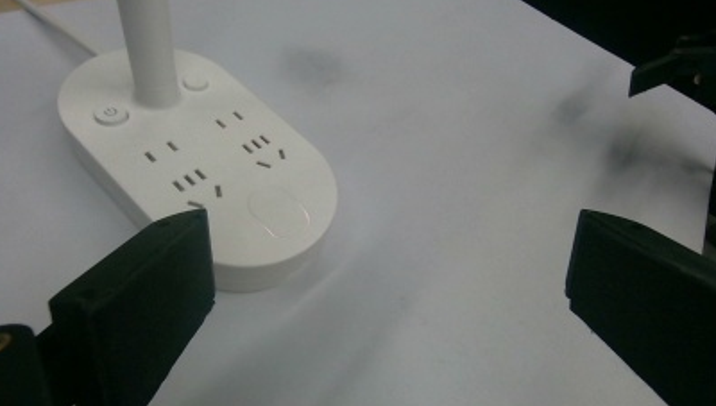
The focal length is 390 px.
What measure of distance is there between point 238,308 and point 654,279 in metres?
0.18

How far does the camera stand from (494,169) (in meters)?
0.32

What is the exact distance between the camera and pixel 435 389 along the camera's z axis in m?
0.20

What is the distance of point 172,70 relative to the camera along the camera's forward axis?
0.686 ft

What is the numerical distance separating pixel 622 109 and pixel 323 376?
1.437ft

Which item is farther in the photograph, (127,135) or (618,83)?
(618,83)

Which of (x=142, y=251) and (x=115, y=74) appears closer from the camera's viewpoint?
(x=142, y=251)

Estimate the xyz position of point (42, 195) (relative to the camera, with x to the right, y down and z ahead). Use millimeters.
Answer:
(-170, -4, 205)

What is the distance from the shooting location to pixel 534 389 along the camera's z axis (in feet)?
0.71

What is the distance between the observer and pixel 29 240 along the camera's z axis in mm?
191

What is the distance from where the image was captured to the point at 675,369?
6.8 cm

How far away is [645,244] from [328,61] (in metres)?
0.31

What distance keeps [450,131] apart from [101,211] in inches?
10.17

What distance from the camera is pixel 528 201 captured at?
30.7cm

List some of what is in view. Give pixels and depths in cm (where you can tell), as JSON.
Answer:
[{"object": "white cable", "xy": [42, 13]}, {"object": "stem", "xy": [149, 38], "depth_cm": 18.7}, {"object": "power button", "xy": [110, 115], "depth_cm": 20.5}, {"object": "oval white block", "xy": [199, 163], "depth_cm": 20.5}]

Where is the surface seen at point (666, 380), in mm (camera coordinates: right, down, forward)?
(55, 32, 70)

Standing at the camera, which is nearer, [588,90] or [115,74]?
[115,74]

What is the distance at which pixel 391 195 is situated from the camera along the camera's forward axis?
272 mm
